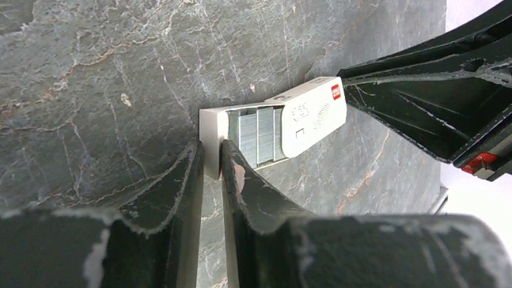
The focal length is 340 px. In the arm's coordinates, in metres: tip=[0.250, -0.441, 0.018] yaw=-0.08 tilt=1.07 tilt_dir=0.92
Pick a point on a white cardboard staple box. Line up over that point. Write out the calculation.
White cardboard staple box: pixel (311, 104)
Spot straight below the gripper: (199, 146)
Error right in the image: about 0.064 m
Error up in the image: about 0.016 m
Image right, in the arm's axes = (cos(yaw), sin(yaw)) = (cos(-0.08), sin(-0.08)) = (0.997, -0.080)
Image up, in the arm's axes = (-sin(yaw), cos(yaw)) = (0.080, 0.997)
Move = error right * image right + error up * image up = 0.064 * (0.997, -0.080) + 0.016 * (0.080, 0.997) = (0.065, 0.011) m
Target = tip + move = (0.250, -0.441) + (0.065, 0.011) = (0.315, -0.430) m
Distance to move = sqrt(0.065^2 + 0.011^2) = 0.066 m
Lined up before the move (within 0.02 m)? 0.066 >= 0.02, so no
